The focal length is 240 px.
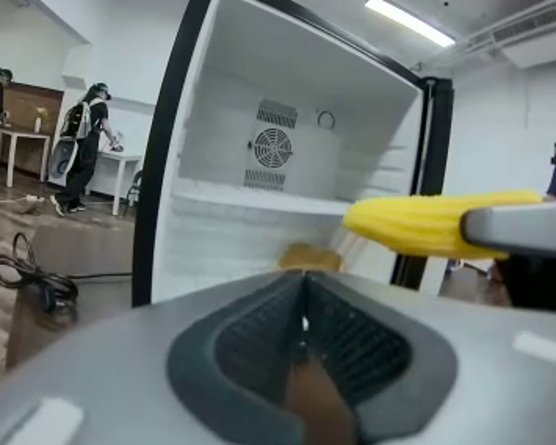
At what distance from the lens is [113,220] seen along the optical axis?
8.399ft

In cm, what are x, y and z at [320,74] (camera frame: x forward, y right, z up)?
(35.6, 7.4, 25.8)

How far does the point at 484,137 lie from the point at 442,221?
13.722 feet

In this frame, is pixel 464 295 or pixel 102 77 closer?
pixel 464 295

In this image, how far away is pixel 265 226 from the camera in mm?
528

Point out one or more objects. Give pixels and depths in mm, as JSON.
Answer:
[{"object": "corn", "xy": [433, 221], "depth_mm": 158}]

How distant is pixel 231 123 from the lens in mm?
430

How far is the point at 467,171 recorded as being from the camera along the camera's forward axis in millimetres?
3079

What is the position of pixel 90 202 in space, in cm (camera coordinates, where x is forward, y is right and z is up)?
(282.9, -255.4, 12.2)

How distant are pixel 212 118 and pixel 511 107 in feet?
13.772

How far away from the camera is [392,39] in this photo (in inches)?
106.30

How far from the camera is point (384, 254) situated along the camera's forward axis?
0.433m

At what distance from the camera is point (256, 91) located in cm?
42.6

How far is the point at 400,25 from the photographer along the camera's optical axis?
2.341 m

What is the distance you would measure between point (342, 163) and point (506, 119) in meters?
3.871

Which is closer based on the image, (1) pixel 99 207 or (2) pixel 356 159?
(2) pixel 356 159

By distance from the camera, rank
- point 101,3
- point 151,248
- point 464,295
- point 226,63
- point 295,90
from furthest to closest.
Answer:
1. point 101,3
2. point 464,295
3. point 295,90
4. point 226,63
5. point 151,248

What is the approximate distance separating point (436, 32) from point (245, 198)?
306.4 centimetres
